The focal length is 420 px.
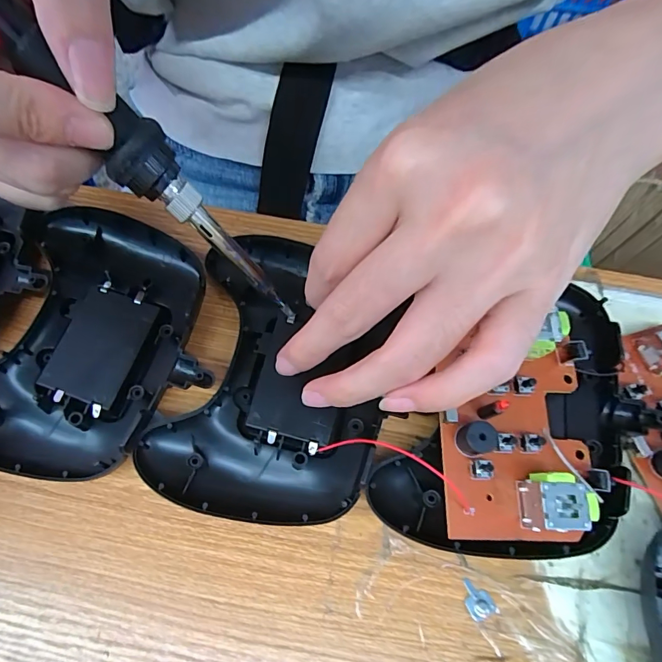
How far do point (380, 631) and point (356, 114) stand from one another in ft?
0.911

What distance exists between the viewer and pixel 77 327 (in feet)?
0.572

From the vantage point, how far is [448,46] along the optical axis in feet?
0.839

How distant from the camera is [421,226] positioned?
0.120 metres

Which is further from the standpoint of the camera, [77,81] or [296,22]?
[296,22]

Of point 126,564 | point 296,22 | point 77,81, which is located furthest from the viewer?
point 296,22

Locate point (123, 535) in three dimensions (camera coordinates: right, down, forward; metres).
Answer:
(-0.085, 0.084, 0.149)

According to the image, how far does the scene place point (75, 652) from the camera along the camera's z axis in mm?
128

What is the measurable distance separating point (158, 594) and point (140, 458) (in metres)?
0.054

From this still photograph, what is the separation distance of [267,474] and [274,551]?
0.030 metres

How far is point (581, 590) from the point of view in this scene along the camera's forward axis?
0.162 m

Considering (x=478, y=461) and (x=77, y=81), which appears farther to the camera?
(x=478, y=461)

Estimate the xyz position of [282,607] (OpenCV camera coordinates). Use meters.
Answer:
(-0.019, 0.108, 0.145)

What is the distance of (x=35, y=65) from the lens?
12.1cm

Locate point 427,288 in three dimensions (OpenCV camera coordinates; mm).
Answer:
(26, -11, 130)

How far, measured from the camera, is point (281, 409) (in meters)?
0.167

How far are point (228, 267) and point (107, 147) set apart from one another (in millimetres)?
74

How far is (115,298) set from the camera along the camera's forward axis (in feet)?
0.598

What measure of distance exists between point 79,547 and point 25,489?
0.035 meters

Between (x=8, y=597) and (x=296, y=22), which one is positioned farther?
(x=296, y=22)

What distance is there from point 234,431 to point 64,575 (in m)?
0.088

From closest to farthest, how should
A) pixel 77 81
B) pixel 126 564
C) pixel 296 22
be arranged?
pixel 77 81 → pixel 126 564 → pixel 296 22

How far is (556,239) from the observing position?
0.126 metres
